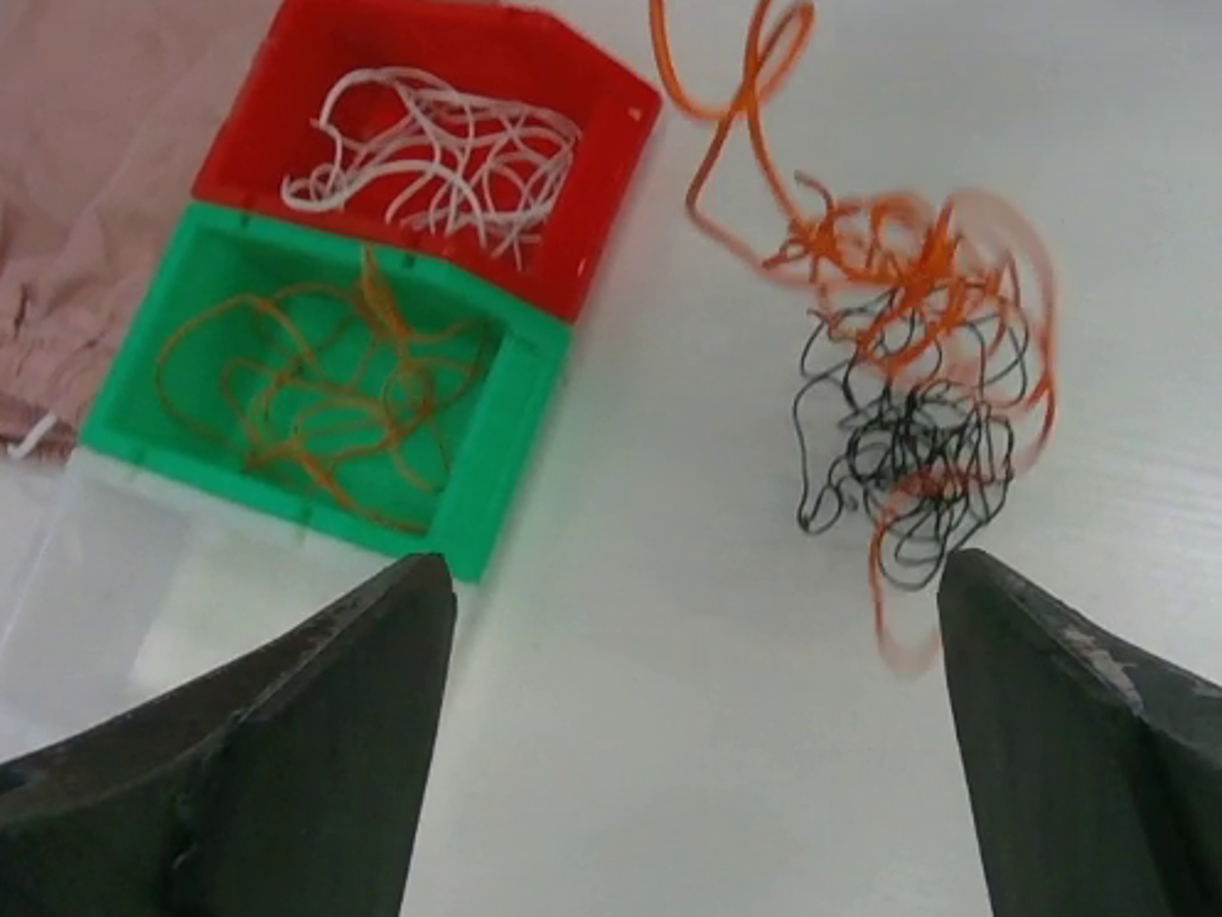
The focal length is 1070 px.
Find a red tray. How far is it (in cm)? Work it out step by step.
Position in the image: (497, 52)
Edges: (252, 66), (625, 190)
Apparent span = sqrt((625 - 252)**2 + (190 - 66)**2) = 393 px
Actual span ~ 18.5 cm
Distance = focal length * actual span / apparent span = 1070 * 18.5 / 393 = 50.4 cm
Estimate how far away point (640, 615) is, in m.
0.46
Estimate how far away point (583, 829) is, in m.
0.44
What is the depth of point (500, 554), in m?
0.48
